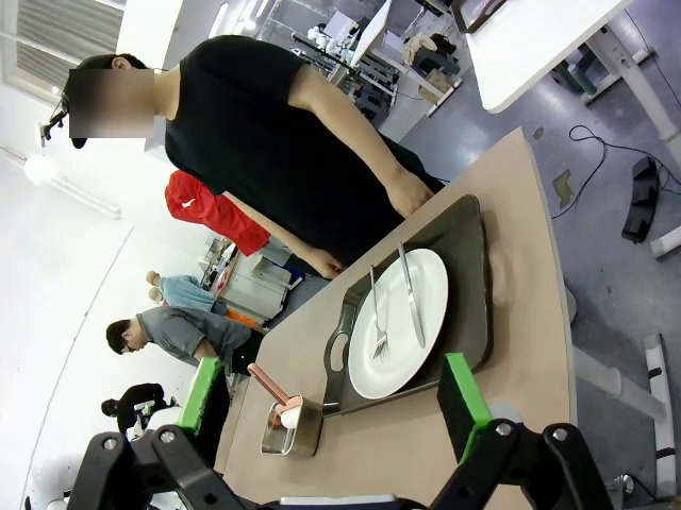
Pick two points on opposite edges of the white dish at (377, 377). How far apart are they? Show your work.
True size ≈ 25.3 cm
Opposite edges: (365, 396), (432, 250)
Size in the image = √((432 − 365)² + (396 − 250)²) = 161 px
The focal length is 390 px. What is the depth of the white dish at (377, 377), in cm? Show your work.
Distance from the camera = focal length × true size ÷ size in the image = 390 × 25.3 ÷ 161 = 61.3 cm
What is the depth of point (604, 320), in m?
1.09
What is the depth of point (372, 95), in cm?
437.7
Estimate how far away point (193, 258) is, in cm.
530.4
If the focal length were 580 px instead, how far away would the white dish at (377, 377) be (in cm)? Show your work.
Distance from the camera = focal length × true size ÷ size in the image = 580 × 25.3 ÷ 161 = 91.1 cm
